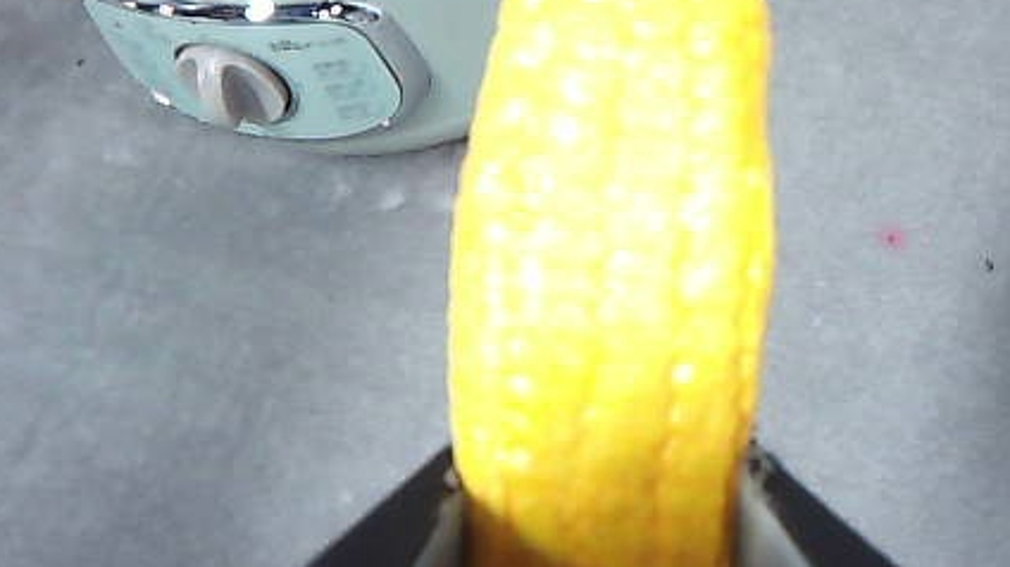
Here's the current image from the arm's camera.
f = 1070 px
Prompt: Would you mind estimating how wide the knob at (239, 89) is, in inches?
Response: 1.5in

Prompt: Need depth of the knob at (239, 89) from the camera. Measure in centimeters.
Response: 37.0cm

